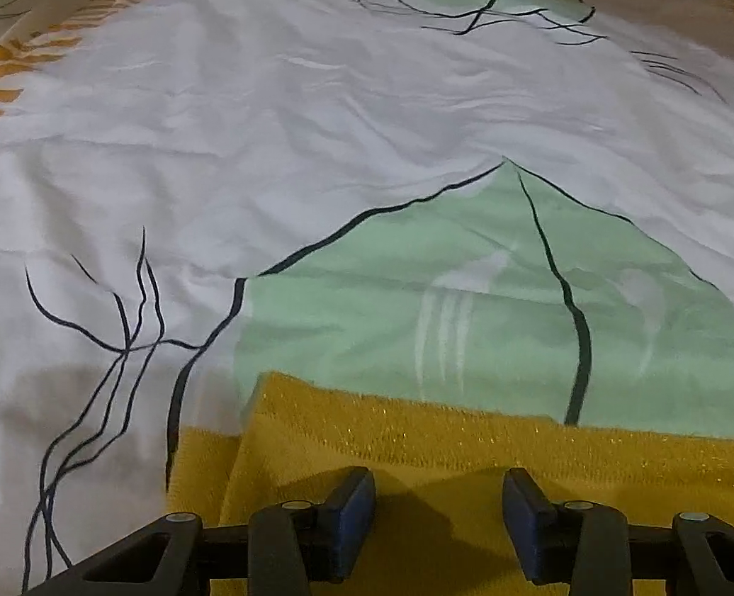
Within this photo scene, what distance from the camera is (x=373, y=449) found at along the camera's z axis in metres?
0.145

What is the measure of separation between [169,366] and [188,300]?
0.101 feet

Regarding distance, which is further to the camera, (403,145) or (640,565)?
(403,145)

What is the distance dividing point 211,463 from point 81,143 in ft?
0.717

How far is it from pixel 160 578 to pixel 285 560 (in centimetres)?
2.1

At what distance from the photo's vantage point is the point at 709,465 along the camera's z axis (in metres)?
0.124

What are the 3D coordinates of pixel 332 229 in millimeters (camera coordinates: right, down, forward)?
(-15, -28, 219)

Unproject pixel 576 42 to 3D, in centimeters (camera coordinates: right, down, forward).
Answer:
(16.0, -21.3, 36.8)

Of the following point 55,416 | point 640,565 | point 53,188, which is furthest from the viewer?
point 53,188

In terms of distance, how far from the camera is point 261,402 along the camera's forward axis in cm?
15.0

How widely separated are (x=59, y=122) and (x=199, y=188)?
13.6cm

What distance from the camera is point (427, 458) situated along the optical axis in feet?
0.469

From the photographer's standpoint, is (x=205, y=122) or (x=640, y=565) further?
(x=205, y=122)

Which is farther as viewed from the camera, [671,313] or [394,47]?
[394,47]

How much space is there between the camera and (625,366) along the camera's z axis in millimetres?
154

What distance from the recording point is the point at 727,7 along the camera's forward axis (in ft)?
1.755

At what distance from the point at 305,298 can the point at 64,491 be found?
0.107 m

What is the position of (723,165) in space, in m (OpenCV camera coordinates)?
(0.214, -0.089, 0.264)

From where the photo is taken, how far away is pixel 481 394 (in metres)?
0.160

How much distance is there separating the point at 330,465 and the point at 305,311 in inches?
2.47

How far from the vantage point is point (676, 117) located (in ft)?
0.976

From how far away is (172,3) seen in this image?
0.418 m

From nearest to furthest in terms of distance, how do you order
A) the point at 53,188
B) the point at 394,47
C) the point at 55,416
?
the point at 55,416 → the point at 53,188 → the point at 394,47
